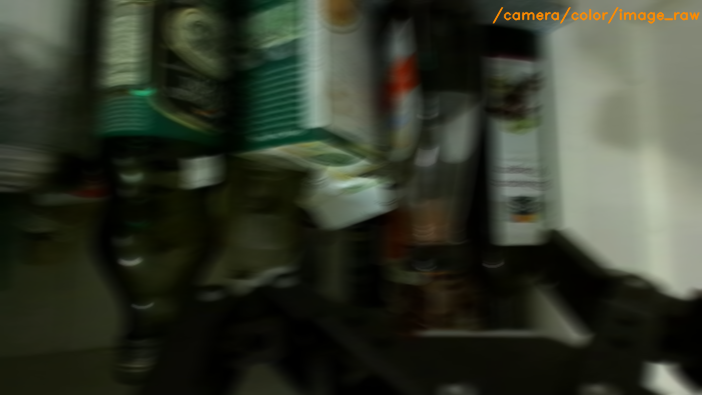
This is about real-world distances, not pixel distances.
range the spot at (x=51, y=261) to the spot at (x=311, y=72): 31.9 cm
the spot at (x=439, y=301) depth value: 34.2 cm
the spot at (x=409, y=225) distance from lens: 26.8 cm
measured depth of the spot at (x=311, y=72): 22.9 cm
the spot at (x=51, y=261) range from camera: 37.1 cm
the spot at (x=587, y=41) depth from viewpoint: 23.6 cm
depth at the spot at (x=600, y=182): 22.4 cm
